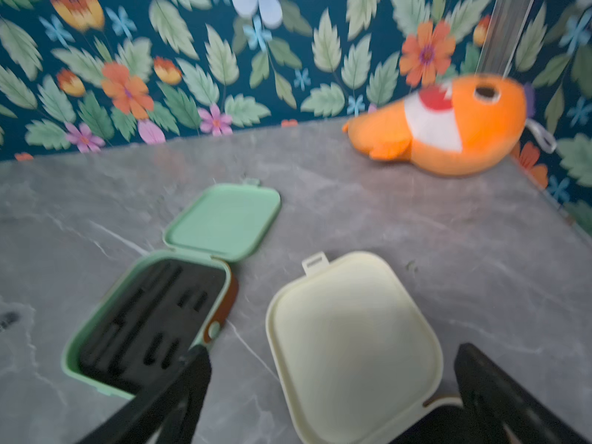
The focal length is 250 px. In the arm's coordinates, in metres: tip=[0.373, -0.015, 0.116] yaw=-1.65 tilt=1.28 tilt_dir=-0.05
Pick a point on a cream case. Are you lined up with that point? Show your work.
Cream case: at (350, 337)
Where the gripper would land if it went straight down: (334, 415)
Offset right in the picture ≈ 0.013 m
Offset up in the picture ≈ 0.040 m
Picture right, in the arm's axes = (cos(yaw), sin(yaw)) = (cos(-1.65), sin(-1.65)) = (-0.079, -0.997)
Picture up, in the arm's axes = (-sin(yaw), cos(yaw)) = (0.997, -0.079)
Move = offset right × picture right + offset up × picture up = 0.013 × (-0.079, -0.997) + 0.040 × (0.997, -0.079) = (0.039, -0.016) m
Target = tip + move = (0.373, -0.015) + (0.039, -0.016) = (0.412, -0.031) m
Distance to move = √(0.039² + (-0.016)²) = 0.042 m
Lined up (within 0.02 m)? 0.042 ≥ 0.02, so no
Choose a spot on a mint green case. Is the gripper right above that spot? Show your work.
Mint green case: at (189, 293)
Where the gripper would land if it went straight down: (334, 415)
Offset right in the picture ≈ -0.127 m
Offset up in the picture ≈ 0.085 m
Picture right, in the arm's axes = (cos(yaw), sin(yaw)) = (cos(-1.65), sin(-1.65)) = (-0.079, -0.997)
Picture up, in the arm's axes = (-sin(yaw), cos(yaw)) = (0.997, -0.079)
Move = offset right × picture right + offset up × picture up = -0.127 × (-0.079, -0.997) + 0.085 × (0.997, -0.079) = (0.095, 0.120) m
Target = tip + move = (0.373, -0.015) + (0.095, 0.120) = (0.468, 0.105) m
Distance to move = √(0.095² + 0.120²) = 0.153 m
Lined up (within 0.02 m)? 0.153 ≥ 0.02, so no
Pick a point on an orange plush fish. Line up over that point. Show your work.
Orange plush fish: at (450, 127)
Where the gripper would land if it went straight down: (334, 415)
Offset right in the picture ≈ 0.124 m
Offset up in the picture ≈ 0.199 m
Picture right, in the arm's axes = (cos(yaw), sin(yaw)) = (cos(-1.65), sin(-1.65)) = (-0.079, -0.997)
Picture up, in the arm's axes = (-sin(yaw), cos(yaw)) = (0.997, -0.079)
Move = offset right × picture right + offset up × picture up = 0.124 × (-0.079, -0.997) + 0.199 × (0.997, -0.079) = (0.189, -0.139) m
Target = tip + move = (0.373, -0.015) + (0.189, -0.139) = (0.562, -0.154) m
Distance to move = √(0.189² + (-0.139)²) = 0.235 m
Lined up to begin with (within 0.02 m)? 0.235 ≥ 0.02, so no
